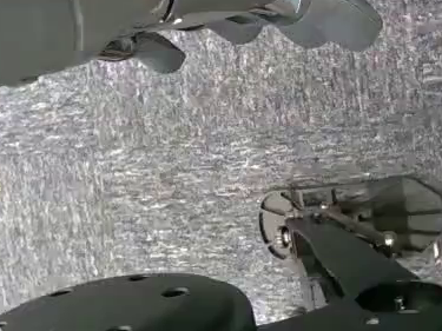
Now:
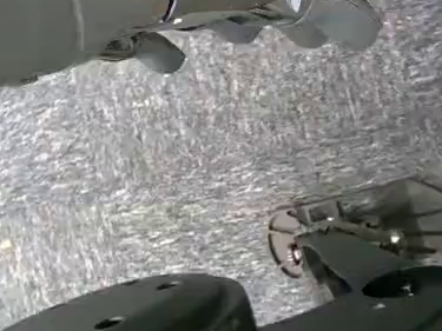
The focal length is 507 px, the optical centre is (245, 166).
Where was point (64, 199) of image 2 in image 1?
[58, 151]
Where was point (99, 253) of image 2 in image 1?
[88, 209]
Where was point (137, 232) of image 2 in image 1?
[128, 193]
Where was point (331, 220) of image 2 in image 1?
[324, 208]
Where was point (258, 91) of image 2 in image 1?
[267, 68]
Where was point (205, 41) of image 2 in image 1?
hidden
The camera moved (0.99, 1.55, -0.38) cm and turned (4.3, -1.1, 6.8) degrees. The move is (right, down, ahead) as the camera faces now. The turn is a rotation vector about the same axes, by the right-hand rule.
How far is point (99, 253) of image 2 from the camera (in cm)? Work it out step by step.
In image 1: (88, 209)
Lens distortion: small
Corrected for the turn = (88, 209) rotated by (-4.3, 1.1, -6.8) degrees = (105, 265)
Disparity in y = 265 - 253 = 12 px
Pixels from centre = 265 - 166 = 99 px
Depth = (focal length * move down - pixels from centre * move ahead) / disparity = (507 * 1.55 - 99 * (-0.38)) / 12 = (785.85 - (-37.62)) / 12 = 823.47 / 12 = 68.6 cm
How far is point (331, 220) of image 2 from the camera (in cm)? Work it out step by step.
In image 1: (324, 208)
Lens distortion: small
Corrected for the turn = (324, 208) rotated by (-4.3, 1.1, -6.8) degrees = (341, 236)
Disparity in y = 236 - 220 = 16 px
Pixels from centre = 236 - 166 = 70 px
Depth = (focal length * move down - pixels from centre * move ahead) / disparity = (507 * 1.55 - 70 * (-0.38)) / 16 = (785.85 - (-26.6)) / 16 = 812.45 / 16 = 50.8 cm
